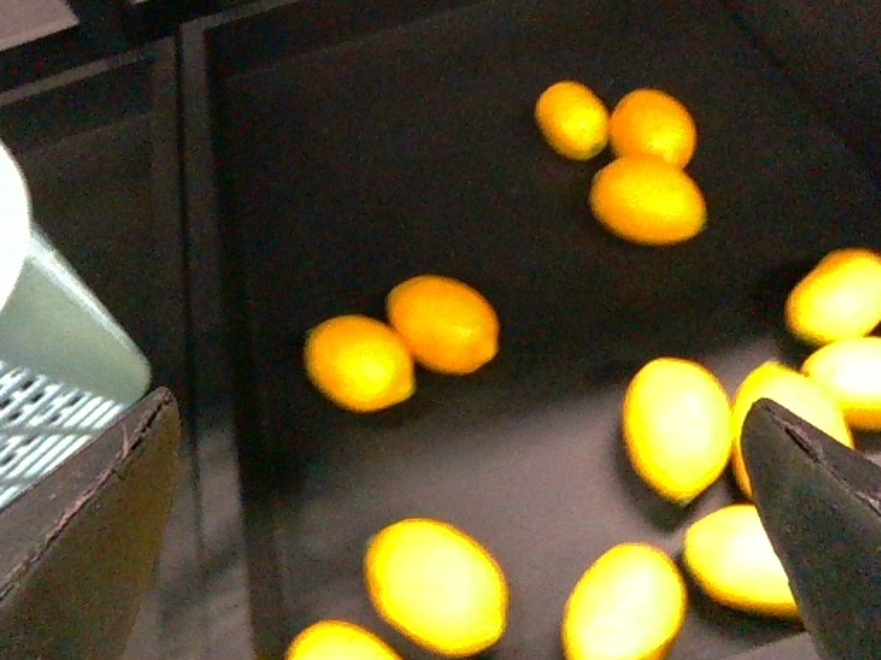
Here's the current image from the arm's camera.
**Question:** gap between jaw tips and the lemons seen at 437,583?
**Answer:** 0.316 m

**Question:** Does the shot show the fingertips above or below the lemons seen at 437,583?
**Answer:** above

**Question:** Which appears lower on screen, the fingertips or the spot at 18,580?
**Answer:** the spot at 18,580

